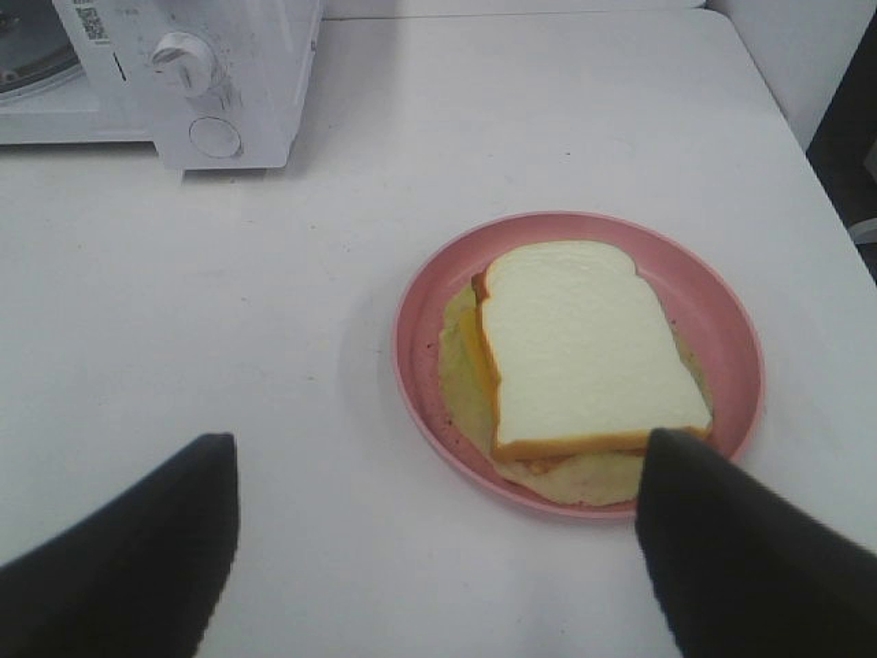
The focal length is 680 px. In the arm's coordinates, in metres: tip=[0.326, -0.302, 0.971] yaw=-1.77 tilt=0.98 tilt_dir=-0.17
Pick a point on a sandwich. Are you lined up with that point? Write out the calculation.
Sandwich: pixel (576, 350)
Where the gripper would land if it went straight down: below the image
Error right in the image ~ 0.071 m
Error up in the image ~ 0.144 m
Image right, in the arm's axes = (cos(yaw), sin(yaw)) = (cos(-1.77), sin(-1.77)) = (-0.198, -0.980)
Image up, in the arm's axes = (-sin(yaw), cos(yaw)) = (0.980, -0.198)
Move = error right * image right + error up * image up = 0.071 * (-0.198, -0.980) + 0.144 * (0.980, -0.198) = (0.127, -0.098) m
Goal = tip + move = (0.326, -0.302) + (0.127, -0.098) = (0.453, -0.400) m
Distance to move = sqrt(0.127**2 + (-0.098)**2) = 0.160 m
Lined up (within 0.02 m)? 0.160 >= 0.02, so no
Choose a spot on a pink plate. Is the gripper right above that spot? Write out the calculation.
Pink plate: pixel (426, 344)
Where the gripper would land if it went straight down: below the image
Error right in the image ~ -0.010 m
Error up in the image ~ 0.179 m
Image right, in the arm's axes = (cos(yaw), sin(yaw)) = (cos(-1.77), sin(-1.77)) = (-0.198, -0.980)
Image up, in the arm's axes = (-sin(yaw), cos(yaw)) = (0.980, -0.198)
Move = error right * image right + error up * image up = -0.010 * (-0.198, -0.980) + 0.179 * (0.980, -0.198) = (0.177, -0.026) m
Goal = tip + move = (0.326, -0.302) + (0.177, -0.026) = (0.503, -0.328) m
Distance to move = sqrt(0.177**2 + (-0.026)**2) = 0.179 m
Lined up (within 0.02 m)? 0.179 >= 0.02, so no
